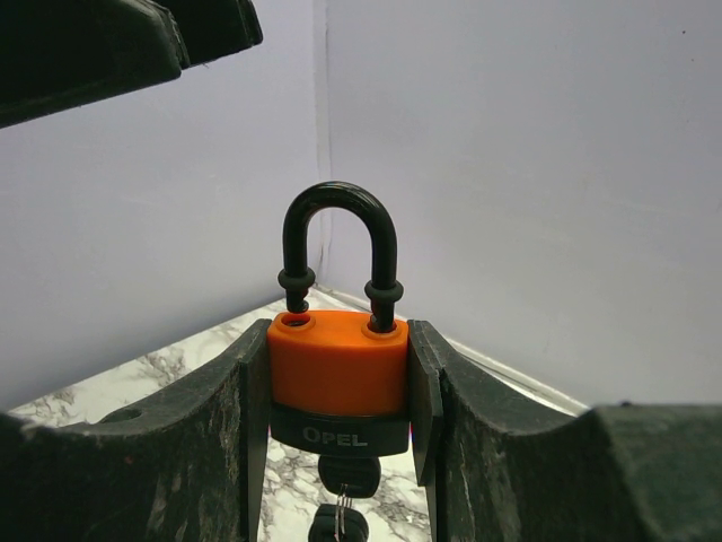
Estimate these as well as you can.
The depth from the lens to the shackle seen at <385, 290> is 12.2 centimeters.
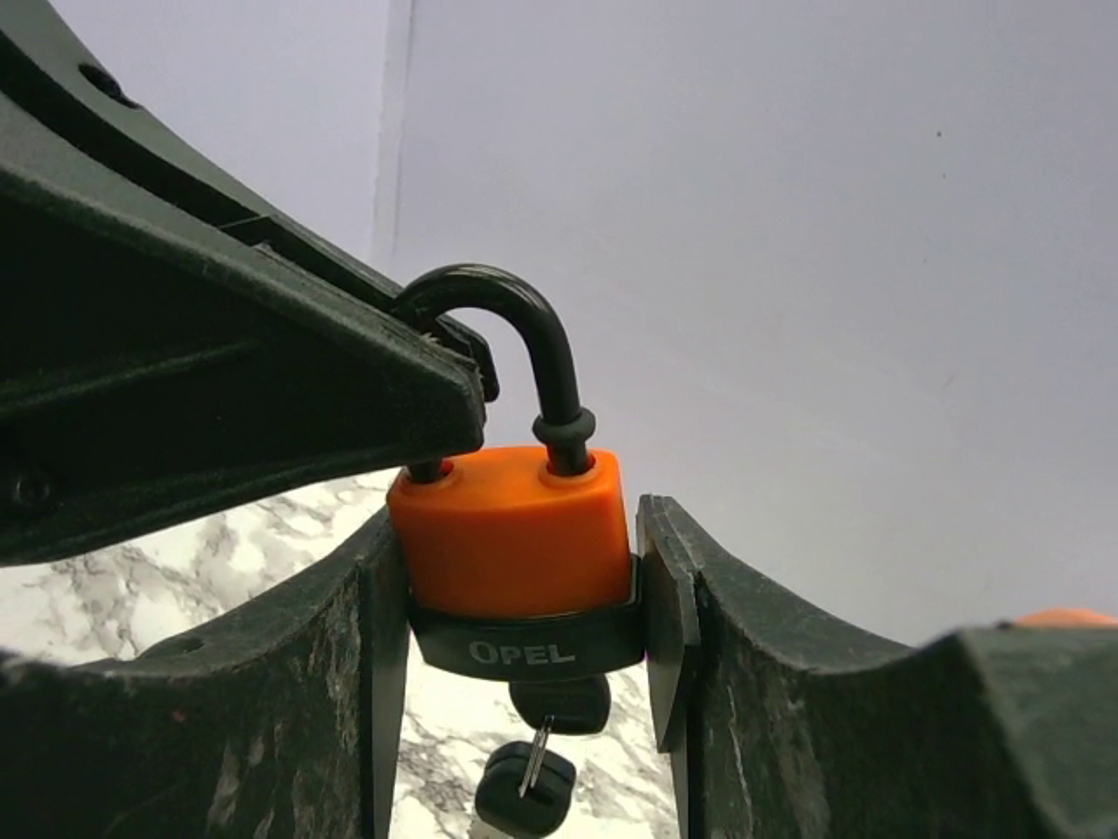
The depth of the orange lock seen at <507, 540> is 12.0 centimeters.
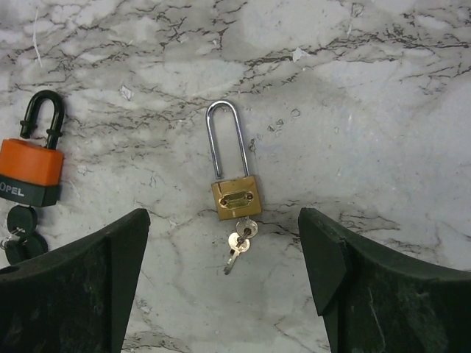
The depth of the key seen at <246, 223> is 20.1 centimeters.
